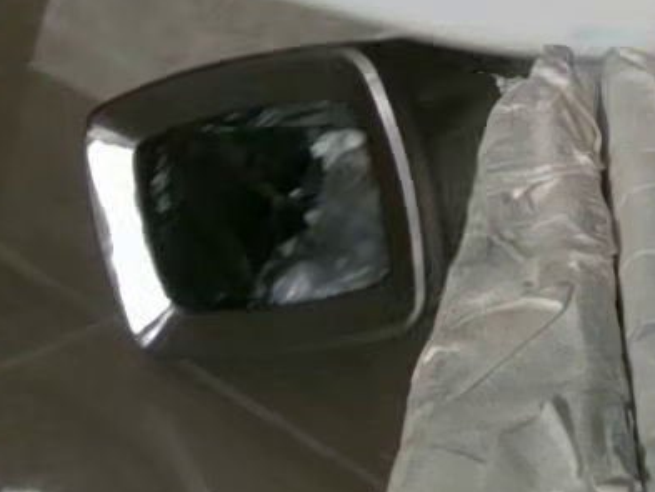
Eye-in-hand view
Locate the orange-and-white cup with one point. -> can't see any orange-and-white cup
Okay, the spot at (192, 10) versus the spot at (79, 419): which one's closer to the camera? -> the spot at (79, 419)
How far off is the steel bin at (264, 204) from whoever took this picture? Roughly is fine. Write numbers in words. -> seventy-five centimetres
